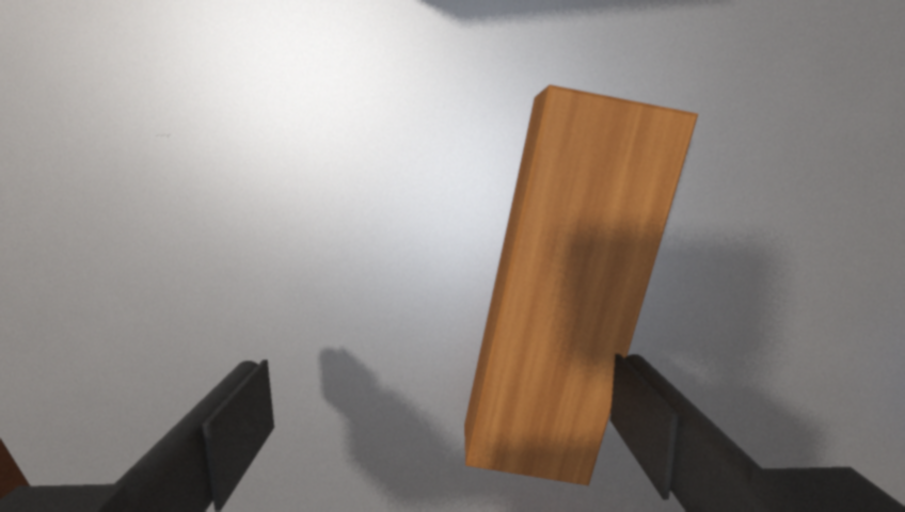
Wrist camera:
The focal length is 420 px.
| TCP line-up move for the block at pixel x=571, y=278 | 4 centimetres right / 3 centimetres up |
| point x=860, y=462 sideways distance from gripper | 18 centimetres right |
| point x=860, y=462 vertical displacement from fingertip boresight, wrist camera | 5 centimetres down |
